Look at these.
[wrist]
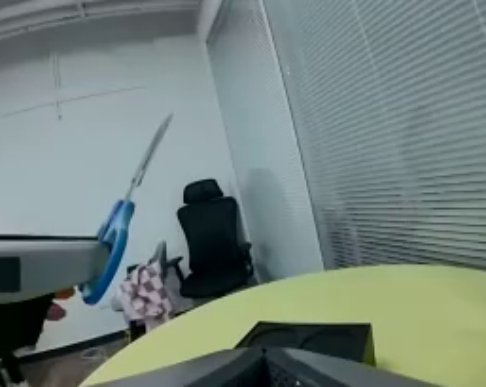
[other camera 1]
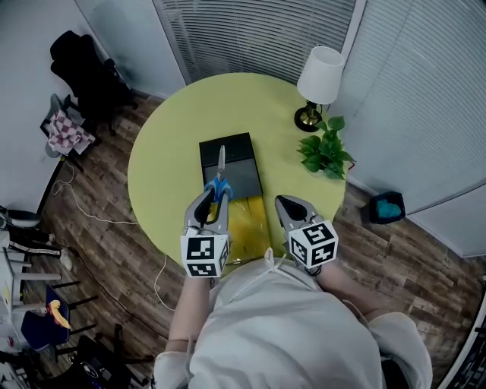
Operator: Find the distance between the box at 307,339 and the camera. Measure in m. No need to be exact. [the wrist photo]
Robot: 0.4
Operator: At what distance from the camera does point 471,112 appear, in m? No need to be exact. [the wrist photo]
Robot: 0.5
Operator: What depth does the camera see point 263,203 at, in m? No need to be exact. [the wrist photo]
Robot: 1.9
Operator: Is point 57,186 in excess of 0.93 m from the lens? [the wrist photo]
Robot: Yes.
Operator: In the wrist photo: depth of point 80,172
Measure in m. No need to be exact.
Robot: 2.2
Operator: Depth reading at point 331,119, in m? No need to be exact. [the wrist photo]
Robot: 1.1
